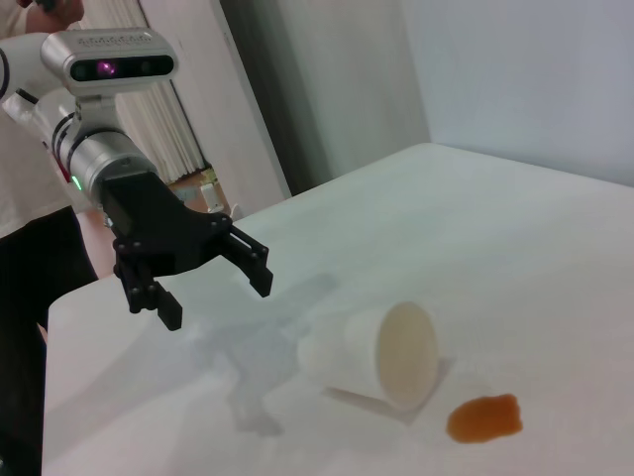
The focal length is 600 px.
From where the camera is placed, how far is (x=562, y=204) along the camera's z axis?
0.607 m

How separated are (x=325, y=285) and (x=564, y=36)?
0.342 meters

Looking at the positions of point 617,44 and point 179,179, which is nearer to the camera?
point 617,44

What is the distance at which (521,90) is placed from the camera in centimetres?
68.5

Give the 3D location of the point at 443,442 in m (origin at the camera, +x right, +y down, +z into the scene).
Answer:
(0.074, 0.125, 0.373)

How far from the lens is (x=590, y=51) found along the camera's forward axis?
0.581 metres

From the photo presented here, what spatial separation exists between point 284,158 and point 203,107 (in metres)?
0.390

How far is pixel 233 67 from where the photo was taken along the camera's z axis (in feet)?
5.628

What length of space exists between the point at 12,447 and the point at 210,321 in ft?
2.543

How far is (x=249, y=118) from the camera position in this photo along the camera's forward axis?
1.784 metres

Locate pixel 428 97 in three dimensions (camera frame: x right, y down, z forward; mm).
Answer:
(148, -200, 850)

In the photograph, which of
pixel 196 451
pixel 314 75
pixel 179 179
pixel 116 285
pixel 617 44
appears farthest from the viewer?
pixel 179 179

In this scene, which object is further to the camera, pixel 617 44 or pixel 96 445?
pixel 617 44

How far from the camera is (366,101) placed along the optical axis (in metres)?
1.401

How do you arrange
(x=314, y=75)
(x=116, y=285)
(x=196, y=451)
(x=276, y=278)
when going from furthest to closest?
(x=314, y=75)
(x=116, y=285)
(x=276, y=278)
(x=196, y=451)

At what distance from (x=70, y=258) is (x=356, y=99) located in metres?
0.730

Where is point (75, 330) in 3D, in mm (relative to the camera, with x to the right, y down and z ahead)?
(-276, 101, 673)

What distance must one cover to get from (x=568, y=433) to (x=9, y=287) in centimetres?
106.3

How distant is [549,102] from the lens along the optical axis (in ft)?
2.156

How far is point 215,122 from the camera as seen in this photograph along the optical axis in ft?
7.094

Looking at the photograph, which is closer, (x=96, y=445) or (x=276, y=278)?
(x=96, y=445)

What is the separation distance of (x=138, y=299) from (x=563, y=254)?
35.6 centimetres

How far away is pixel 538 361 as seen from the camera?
41.5cm
